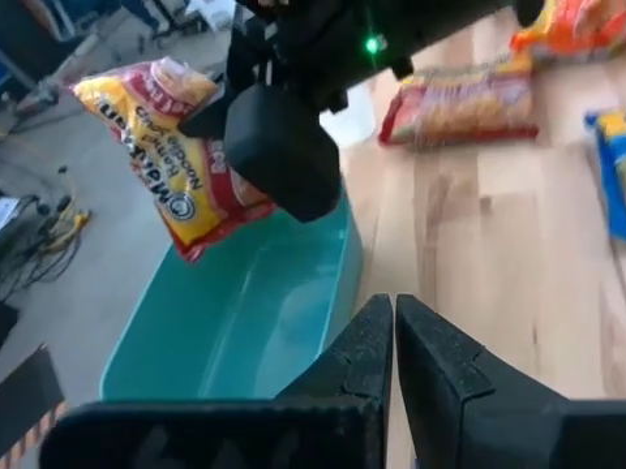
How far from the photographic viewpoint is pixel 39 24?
4.558 metres

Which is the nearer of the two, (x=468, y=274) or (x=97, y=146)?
(x=468, y=274)

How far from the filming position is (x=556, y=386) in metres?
0.227

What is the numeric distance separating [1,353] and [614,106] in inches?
103.07

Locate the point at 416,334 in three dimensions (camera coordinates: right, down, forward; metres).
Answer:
(0.020, 0.019, 0.079)

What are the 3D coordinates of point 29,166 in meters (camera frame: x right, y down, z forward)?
(-2.212, -0.536, 3.524)

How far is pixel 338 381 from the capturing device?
0.062 m

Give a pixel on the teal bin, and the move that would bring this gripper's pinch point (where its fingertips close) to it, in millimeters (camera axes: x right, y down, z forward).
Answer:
[240,325], offset (-82, 57, 260)

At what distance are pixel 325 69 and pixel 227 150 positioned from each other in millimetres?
75

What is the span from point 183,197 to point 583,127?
0.322 meters

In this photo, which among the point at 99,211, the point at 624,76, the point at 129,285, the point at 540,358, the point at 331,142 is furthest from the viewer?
the point at 99,211

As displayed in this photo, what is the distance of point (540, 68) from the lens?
15.77 inches

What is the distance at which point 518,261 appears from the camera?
28.5 cm

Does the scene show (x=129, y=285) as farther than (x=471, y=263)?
Yes

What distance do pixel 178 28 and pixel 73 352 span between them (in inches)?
132.53

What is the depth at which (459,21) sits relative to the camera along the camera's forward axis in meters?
0.199

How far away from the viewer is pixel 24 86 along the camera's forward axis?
4.379 metres

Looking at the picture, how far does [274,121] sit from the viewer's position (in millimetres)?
177
